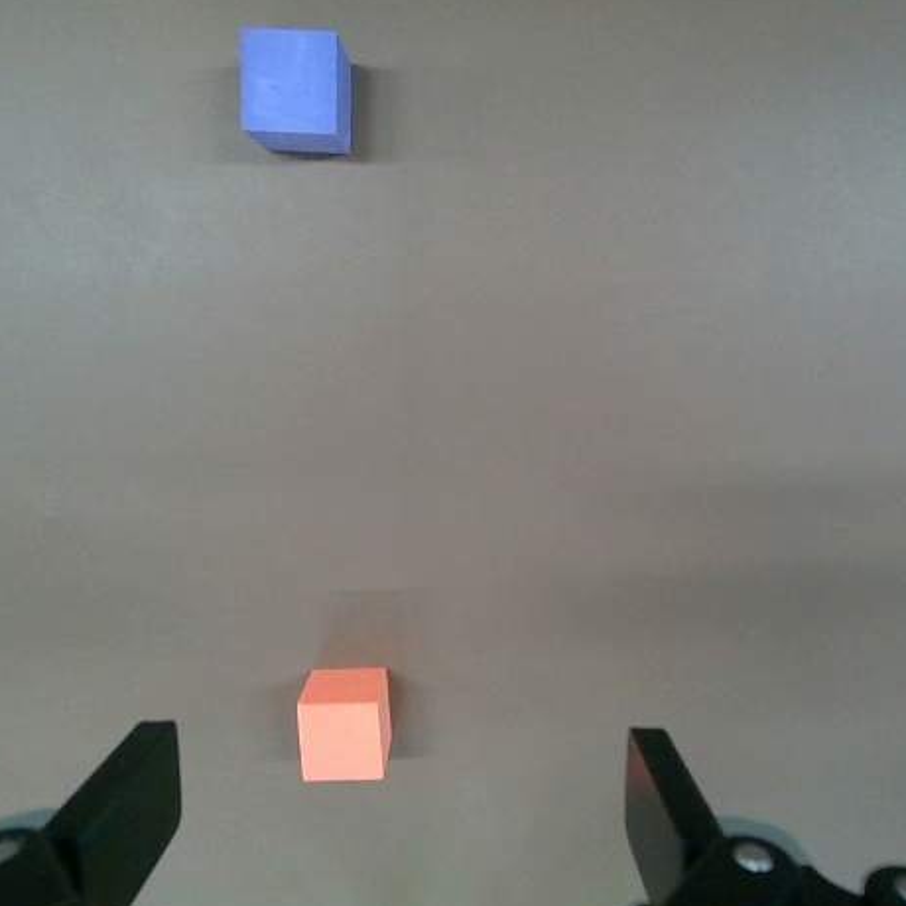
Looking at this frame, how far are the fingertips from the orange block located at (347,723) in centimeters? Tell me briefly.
Close to 43 centimetres.
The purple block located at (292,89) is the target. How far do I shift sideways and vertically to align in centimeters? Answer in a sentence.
You'd go 9 centimetres to the left and 26 centimetres up.
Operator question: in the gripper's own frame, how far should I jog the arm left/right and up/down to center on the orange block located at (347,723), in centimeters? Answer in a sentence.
To center the orange block located at (347,723) on the tool axis, the gripper moves 7 centimetres to the left and 18 centimetres down.
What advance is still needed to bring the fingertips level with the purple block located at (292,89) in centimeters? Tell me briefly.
Around 34 centimetres forward.
